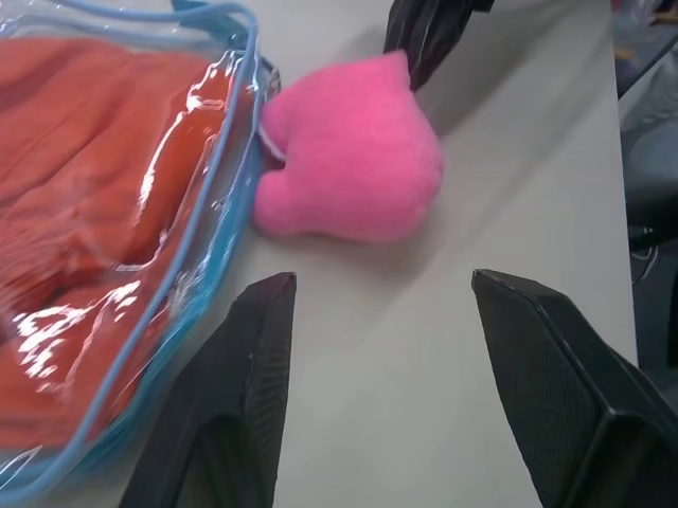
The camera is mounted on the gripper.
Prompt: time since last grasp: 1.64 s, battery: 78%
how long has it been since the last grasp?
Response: 1.64 s

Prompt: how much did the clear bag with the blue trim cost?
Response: can't tell from the photo

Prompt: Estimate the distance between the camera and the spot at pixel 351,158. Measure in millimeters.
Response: ~172 millimeters

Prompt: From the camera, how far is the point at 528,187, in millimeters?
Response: ~199 millimeters

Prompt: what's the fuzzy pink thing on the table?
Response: it looks like a small plush toy.

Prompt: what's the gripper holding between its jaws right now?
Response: nothing, the jaws are open

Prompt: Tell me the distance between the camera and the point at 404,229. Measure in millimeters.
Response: ~180 millimeters

